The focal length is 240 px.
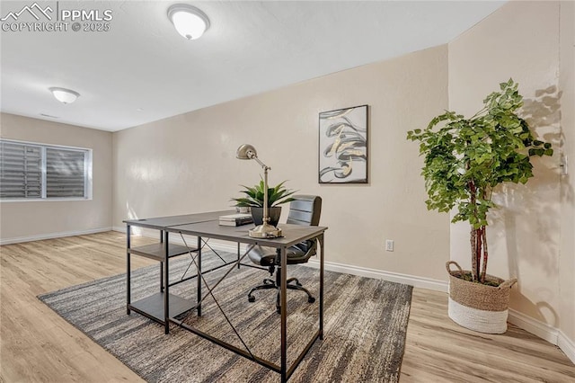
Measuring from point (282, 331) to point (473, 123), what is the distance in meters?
1.87

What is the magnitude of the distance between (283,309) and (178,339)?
0.96m

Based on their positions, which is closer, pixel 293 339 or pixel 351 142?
pixel 293 339

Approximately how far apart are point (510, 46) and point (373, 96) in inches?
45.4

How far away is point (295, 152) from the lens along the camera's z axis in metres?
3.26

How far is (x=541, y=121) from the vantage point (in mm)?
1677

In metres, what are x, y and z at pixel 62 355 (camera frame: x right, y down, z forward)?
(-1.41, 1.03, 1.50)

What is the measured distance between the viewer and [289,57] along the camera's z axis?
2609 mm

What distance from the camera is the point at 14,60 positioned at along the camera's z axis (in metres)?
2.62

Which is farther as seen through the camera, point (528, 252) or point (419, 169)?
point (419, 169)

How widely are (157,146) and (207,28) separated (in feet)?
11.6

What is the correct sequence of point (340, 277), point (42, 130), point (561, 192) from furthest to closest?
point (42, 130) → point (340, 277) → point (561, 192)

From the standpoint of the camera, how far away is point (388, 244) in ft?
8.68

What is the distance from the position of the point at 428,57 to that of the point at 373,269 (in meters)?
2.32

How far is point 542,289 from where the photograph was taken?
5.51 ft

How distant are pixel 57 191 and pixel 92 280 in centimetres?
381

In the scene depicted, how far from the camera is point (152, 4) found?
1820mm

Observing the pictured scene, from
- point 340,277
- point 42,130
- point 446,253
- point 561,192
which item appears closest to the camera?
point 561,192

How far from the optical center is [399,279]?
8.52ft

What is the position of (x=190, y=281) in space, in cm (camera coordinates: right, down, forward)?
(-110, 102, 270)

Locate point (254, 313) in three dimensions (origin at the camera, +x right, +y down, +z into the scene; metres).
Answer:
(-0.28, 1.03, 2.01)

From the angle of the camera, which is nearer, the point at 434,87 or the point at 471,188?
the point at 471,188

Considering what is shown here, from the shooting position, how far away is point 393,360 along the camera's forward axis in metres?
1.45
